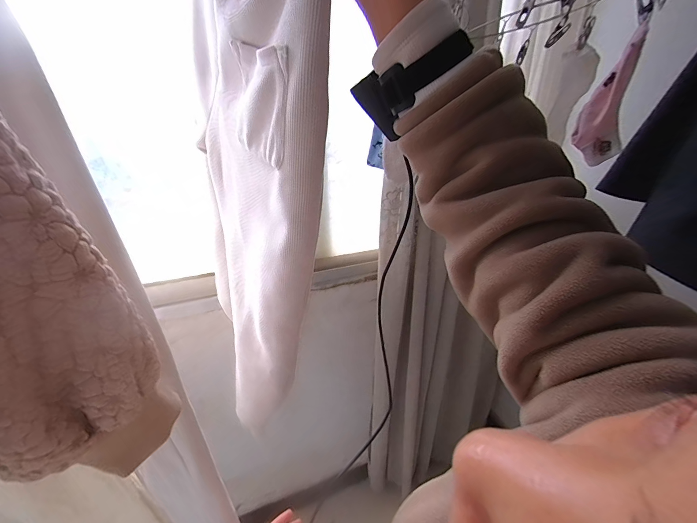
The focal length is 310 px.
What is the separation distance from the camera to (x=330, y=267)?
930 mm

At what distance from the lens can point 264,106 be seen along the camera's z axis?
339 mm

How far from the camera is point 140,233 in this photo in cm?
76.3

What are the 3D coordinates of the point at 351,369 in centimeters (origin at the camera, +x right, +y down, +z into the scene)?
(0.8, 38.6, 112.2)

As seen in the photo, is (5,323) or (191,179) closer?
(5,323)

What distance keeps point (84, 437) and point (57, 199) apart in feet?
0.514

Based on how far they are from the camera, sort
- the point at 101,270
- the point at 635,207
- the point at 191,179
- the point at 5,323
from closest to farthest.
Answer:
the point at 5,323
the point at 101,270
the point at 635,207
the point at 191,179

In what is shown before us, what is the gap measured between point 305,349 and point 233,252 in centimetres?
61.1

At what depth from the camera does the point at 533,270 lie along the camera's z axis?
0.221 metres

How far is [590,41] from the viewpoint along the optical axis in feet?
1.757

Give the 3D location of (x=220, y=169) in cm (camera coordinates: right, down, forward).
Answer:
(-20.5, -14.6, 49.9)

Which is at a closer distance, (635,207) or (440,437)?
(635,207)

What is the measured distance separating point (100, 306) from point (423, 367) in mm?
1078

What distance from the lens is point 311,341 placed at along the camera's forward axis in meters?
1.036

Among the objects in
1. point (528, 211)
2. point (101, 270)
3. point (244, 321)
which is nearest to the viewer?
point (101, 270)

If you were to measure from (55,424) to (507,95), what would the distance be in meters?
0.390

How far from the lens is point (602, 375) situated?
0.184m

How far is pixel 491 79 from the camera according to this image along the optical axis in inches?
9.54

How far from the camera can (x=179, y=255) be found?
2.677 feet

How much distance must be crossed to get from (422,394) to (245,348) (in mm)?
816

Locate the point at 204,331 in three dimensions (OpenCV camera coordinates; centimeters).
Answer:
(-38.5, 18.8, 83.5)

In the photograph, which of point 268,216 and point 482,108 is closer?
point 482,108

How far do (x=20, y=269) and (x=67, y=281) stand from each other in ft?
0.065
